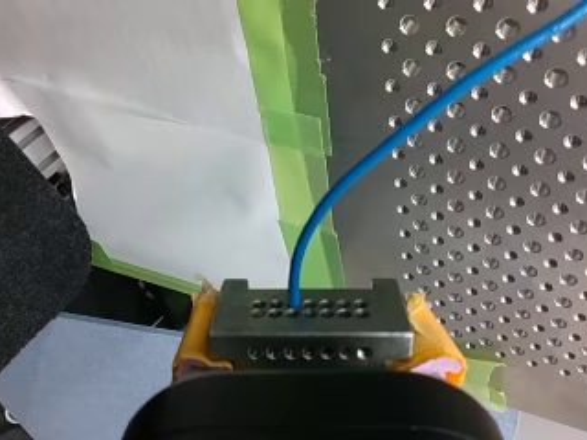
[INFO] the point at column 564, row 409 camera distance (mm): 381
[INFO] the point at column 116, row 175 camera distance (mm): 470
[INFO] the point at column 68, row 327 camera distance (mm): 563
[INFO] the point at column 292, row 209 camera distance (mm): 365
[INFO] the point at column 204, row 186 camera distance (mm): 402
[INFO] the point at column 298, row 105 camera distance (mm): 299
